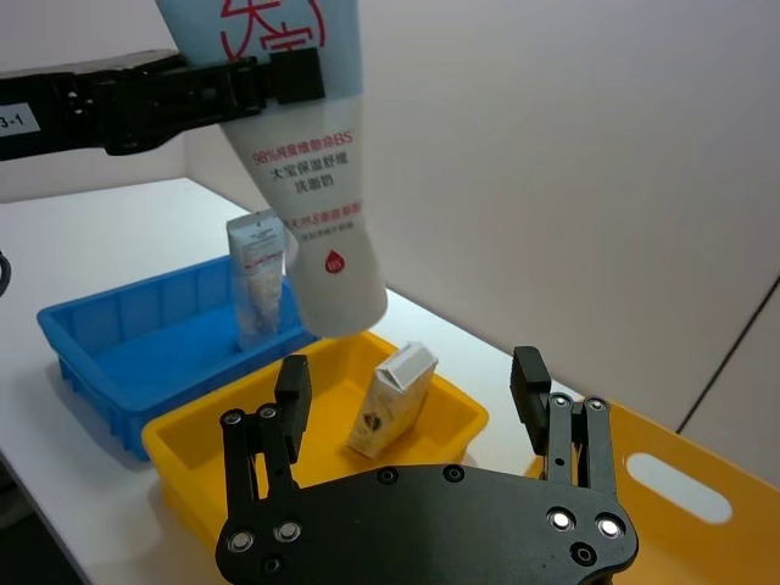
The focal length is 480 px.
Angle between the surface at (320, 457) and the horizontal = 1°
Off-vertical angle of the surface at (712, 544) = 6°
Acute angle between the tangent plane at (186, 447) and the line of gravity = 2°
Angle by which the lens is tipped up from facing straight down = 59°
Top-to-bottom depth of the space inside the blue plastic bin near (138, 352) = 0.070 m
